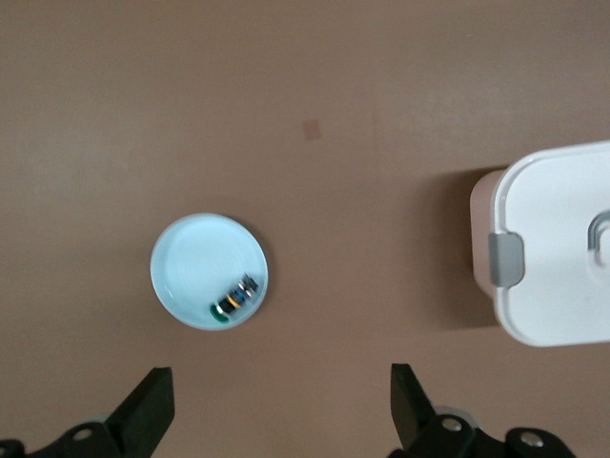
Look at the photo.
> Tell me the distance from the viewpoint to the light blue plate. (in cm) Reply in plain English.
The estimated depth of the light blue plate from the camera is 59.4 cm.
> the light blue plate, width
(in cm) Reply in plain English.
For the light blue plate, the width is 18.7 cm.
